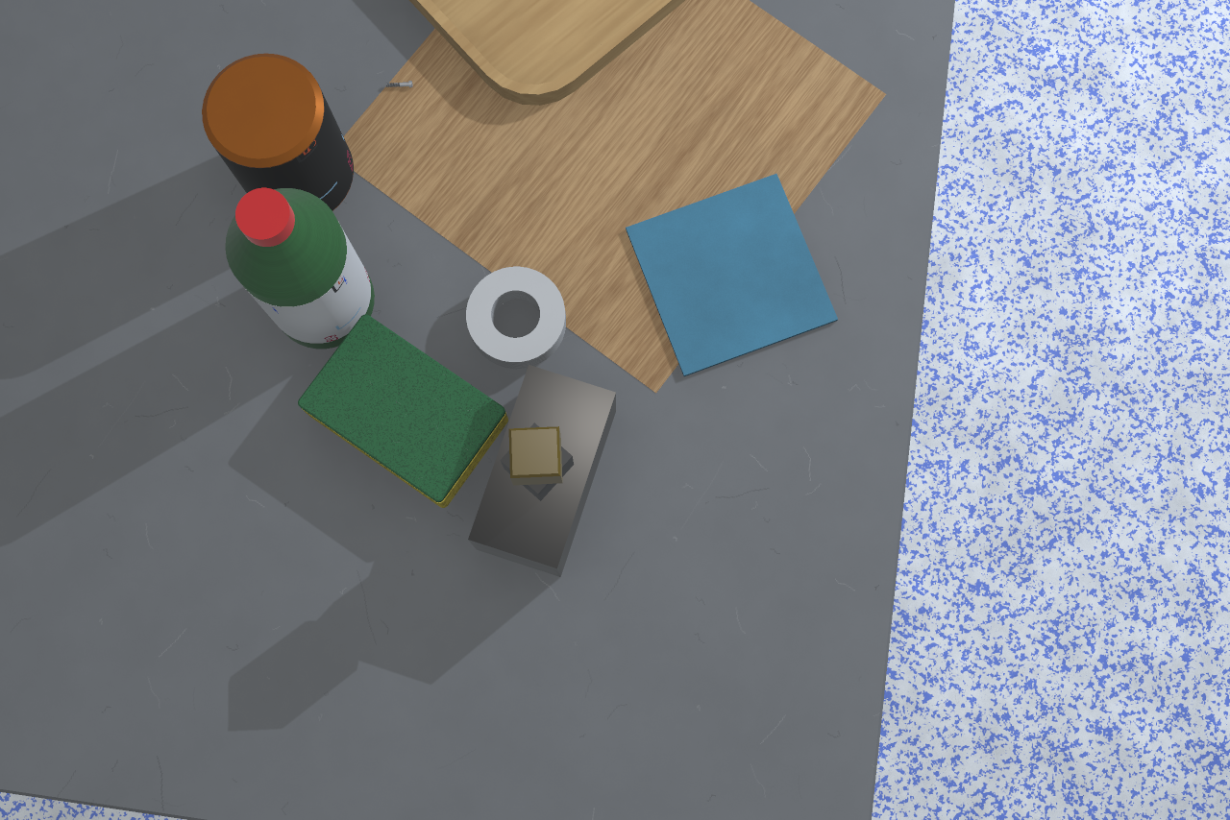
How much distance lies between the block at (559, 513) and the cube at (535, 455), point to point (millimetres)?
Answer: Measured point to point, the block at (559, 513) and the cube at (535, 455) are 65 mm apart.
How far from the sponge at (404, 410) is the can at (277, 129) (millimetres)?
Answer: Taking depth into account, the can at (277, 129) and the sponge at (404, 410) are 188 mm apart.
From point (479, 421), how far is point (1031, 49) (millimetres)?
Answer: The distance from point (479, 421) to point (1031, 49) is 1098 mm.
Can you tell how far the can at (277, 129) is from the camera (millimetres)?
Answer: The can at (277, 129) appears at a camera distance of 878 mm.
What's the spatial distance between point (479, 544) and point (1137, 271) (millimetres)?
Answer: Point (479, 544) and point (1137, 271) sit about 1077 mm from each other.
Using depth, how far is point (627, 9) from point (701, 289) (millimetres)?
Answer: The 3D distance between point (627, 9) and point (701, 289) comes to 208 mm.
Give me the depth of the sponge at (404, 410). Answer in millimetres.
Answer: Seen from the camera, the sponge at (404, 410) lies at a depth of 923 mm.
